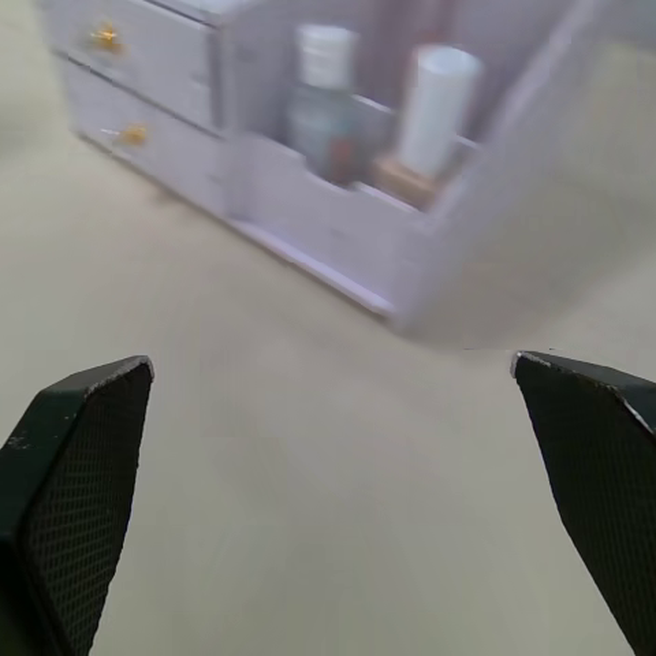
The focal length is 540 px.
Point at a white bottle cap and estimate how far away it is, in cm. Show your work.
Position in the image: (328, 47)
Edges: (301, 54), (353, 59)
Apparent size = √((353 - 301)² + (59 - 54)²) = 52 px
True size ≈ 2.3 cm
Distance from the camera = focal length · true size / apparent size = 540 · 2.3 / 52 = 23.9 cm
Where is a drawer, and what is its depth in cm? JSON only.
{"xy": [155, 51], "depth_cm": 26.4}
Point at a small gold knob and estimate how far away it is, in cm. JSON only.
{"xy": [103, 37], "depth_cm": 28.3}
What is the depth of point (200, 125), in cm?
27.3
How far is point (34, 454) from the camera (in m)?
0.062
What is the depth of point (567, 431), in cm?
8.4
